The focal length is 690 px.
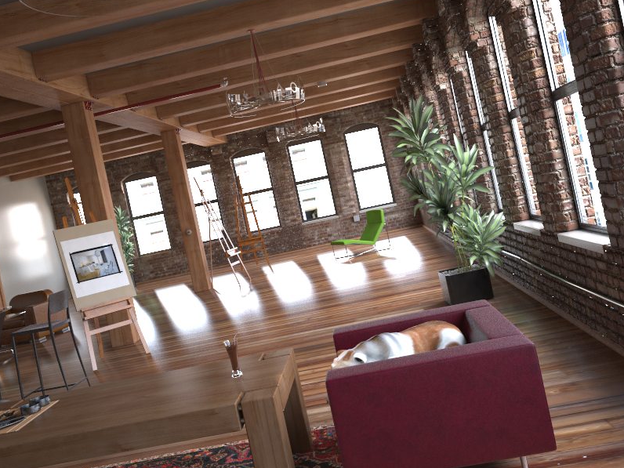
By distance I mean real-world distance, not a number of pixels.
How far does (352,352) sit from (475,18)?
4.39m

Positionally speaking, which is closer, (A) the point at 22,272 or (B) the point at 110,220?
(B) the point at 110,220

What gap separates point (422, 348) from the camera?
134 inches

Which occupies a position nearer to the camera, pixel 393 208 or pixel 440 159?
pixel 440 159

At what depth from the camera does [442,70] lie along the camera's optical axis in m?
9.50

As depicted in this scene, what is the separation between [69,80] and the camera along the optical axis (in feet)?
25.9

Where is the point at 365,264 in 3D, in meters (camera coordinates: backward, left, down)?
(-11.83, -0.91, 0.51)

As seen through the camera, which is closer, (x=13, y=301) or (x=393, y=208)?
(x=13, y=301)

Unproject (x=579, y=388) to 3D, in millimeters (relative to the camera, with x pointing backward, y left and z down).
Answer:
(-3930, -1480, 852)

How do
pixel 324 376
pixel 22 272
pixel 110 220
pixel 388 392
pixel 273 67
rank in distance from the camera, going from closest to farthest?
pixel 388 392, pixel 324 376, pixel 110 220, pixel 273 67, pixel 22 272

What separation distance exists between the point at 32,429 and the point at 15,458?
0.21m

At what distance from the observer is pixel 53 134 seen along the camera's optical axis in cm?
1153

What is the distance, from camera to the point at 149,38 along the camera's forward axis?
6.91 meters

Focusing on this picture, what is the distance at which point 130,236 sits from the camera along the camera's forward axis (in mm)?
17681

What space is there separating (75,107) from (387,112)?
33.4 feet

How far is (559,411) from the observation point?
144 inches

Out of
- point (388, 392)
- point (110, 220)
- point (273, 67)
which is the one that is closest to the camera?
point (388, 392)

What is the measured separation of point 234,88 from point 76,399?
383 centimetres

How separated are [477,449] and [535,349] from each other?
470 mm

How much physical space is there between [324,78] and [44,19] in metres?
6.21

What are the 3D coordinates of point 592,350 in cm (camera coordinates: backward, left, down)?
(-455, -180, 75)

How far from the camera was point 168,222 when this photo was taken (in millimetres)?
17987

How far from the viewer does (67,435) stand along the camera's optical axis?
3.08 meters
